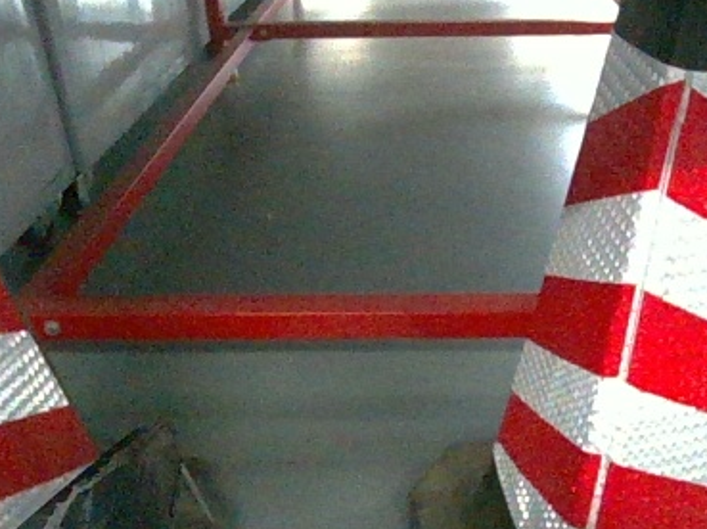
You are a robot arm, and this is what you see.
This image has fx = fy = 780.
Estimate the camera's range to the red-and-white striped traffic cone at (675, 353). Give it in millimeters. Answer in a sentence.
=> The red-and-white striped traffic cone at (675, 353) has a depth from the camera of 477 mm.
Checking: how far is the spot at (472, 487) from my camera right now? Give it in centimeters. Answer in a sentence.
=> From the lens, the spot at (472, 487) is about 77.3 cm away.
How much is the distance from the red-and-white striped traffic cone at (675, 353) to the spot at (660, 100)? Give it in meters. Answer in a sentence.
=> The vector from the red-and-white striped traffic cone at (675, 353) to the spot at (660, 100) has a length of 0.162 m.
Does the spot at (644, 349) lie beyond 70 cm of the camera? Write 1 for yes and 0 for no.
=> 0
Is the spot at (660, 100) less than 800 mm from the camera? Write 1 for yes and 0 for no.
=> 1
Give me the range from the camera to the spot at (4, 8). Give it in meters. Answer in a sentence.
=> Looking through the camera, the spot at (4, 8) is about 1.105 m away.
